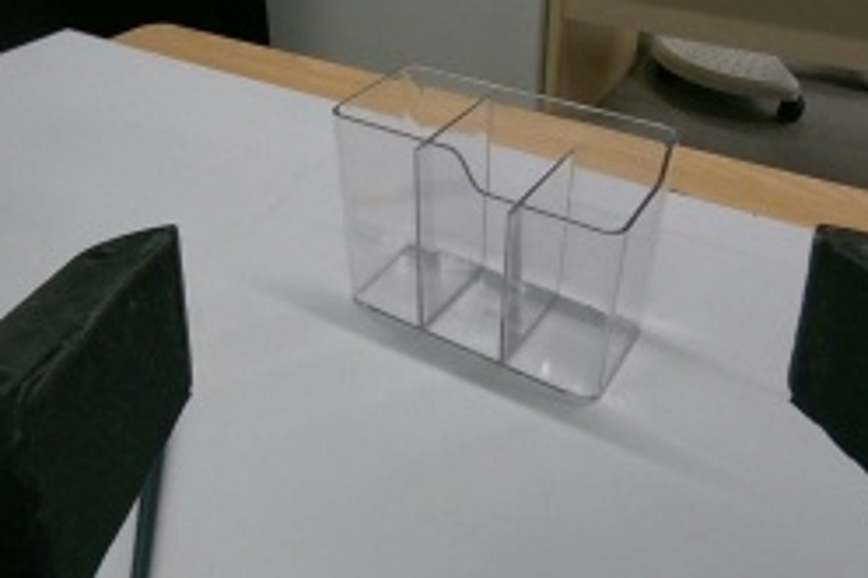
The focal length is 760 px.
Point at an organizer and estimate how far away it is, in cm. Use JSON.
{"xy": [491, 229], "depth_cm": 29.2}
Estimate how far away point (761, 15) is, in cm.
136.4
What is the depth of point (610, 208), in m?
0.315
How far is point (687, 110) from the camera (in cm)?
187.5
